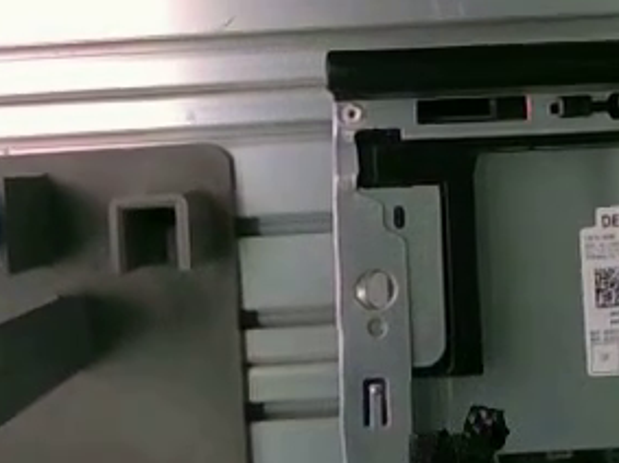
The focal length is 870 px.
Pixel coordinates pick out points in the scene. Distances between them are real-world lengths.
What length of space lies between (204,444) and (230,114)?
14.0cm

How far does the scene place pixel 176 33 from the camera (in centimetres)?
37.5

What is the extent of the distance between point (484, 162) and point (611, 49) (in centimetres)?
4.1

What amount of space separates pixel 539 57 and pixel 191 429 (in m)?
0.25

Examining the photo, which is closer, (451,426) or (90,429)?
(451,426)

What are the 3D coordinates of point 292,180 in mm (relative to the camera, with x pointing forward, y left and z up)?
(376, 7, 23)

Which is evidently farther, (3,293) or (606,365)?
(3,293)

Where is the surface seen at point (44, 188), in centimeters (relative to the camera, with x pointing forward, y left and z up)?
(37.6, 11.0, 1.9)

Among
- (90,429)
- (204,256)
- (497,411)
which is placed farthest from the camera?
(90,429)

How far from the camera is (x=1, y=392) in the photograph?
0.29 meters

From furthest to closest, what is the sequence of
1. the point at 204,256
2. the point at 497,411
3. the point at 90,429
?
the point at 90,429 > the point at 204,256 > the point at 497,411

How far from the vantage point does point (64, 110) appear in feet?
1.26

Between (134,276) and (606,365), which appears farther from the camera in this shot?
(134,276)

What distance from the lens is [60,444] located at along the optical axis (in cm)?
38.9

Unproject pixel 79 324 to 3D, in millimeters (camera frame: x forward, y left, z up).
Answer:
(375, 94, -37)

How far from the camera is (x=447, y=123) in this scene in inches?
8.05

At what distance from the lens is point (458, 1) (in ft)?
1.19

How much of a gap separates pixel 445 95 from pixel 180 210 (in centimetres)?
15.8

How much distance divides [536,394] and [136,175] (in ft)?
0.71

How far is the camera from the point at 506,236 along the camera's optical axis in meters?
0.21

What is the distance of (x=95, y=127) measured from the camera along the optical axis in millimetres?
382

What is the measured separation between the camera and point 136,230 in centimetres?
35.0

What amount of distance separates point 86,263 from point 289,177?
93 millimetres
